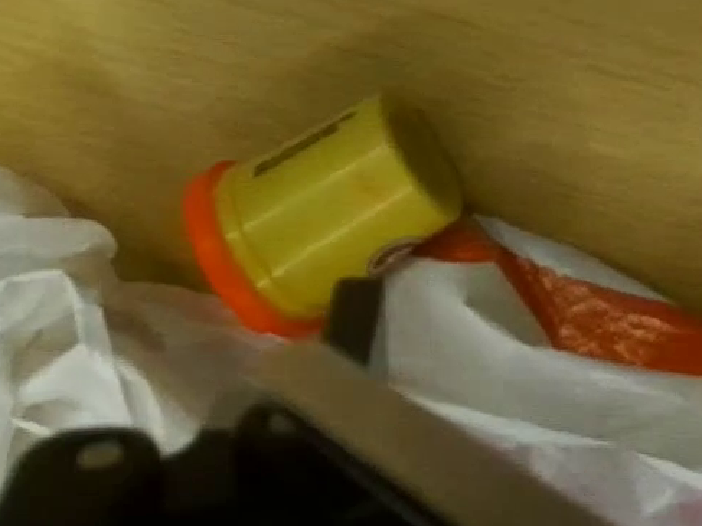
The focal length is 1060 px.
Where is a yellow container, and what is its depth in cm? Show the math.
Position in the image: (304, 216)
Opposite edges: (208, 281), (439, 145)
Apparent span = √((439 - 208)² + (281 - 145)²) = 268 px
Real span ≈ 6.7 cm
Depth = focal length · real span / apparent span = 1060 · 6.7 / 268 = 26.5 cm
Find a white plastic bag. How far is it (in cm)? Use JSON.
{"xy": [36, 350], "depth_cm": 26.0}
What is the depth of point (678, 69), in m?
0.259
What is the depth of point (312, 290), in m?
0.263
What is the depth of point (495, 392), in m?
0.244
